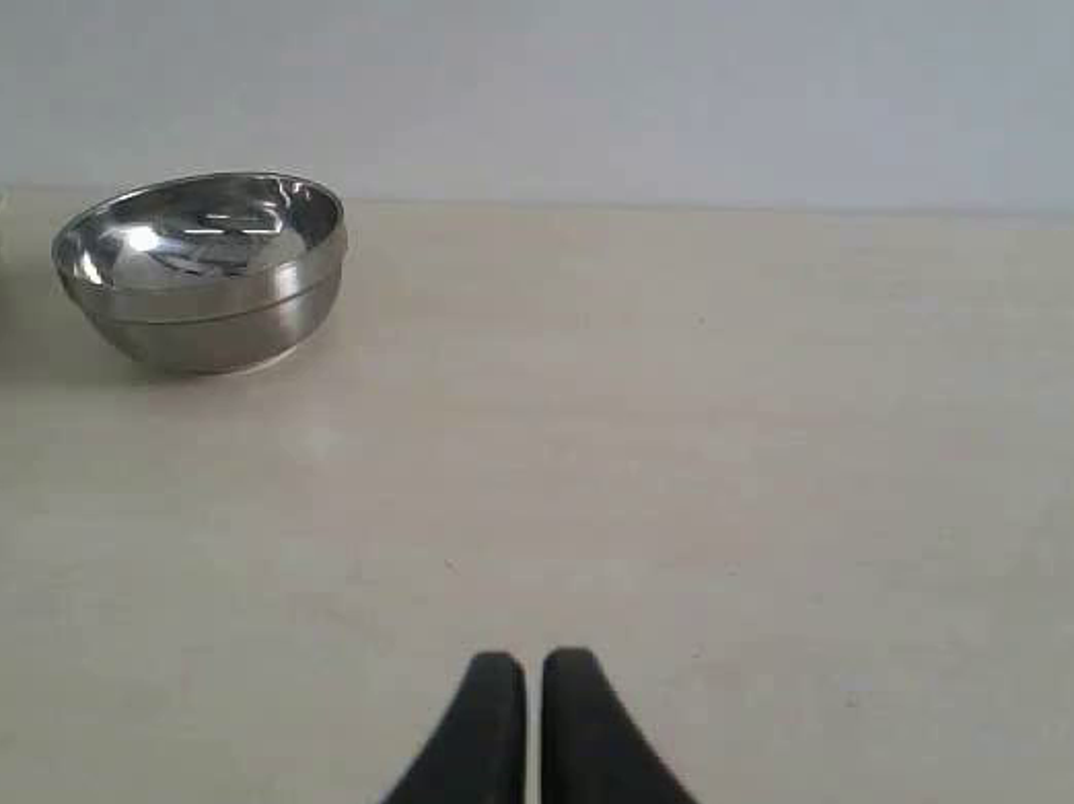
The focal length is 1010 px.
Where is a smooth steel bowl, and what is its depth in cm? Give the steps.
Location: (194, 297)
Edges: (69, 296), (345, 253)
Span in pixels = √((345 - 69)² + (296 - 253)²) = 279 px
Actual span ≈ 12.8 cm
Depth = focal length × actual span / span in pixels = 1010 × 12.8 / 279 = 46.3 cm
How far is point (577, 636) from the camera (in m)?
0.36
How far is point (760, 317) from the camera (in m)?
0.54
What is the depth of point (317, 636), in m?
0.36
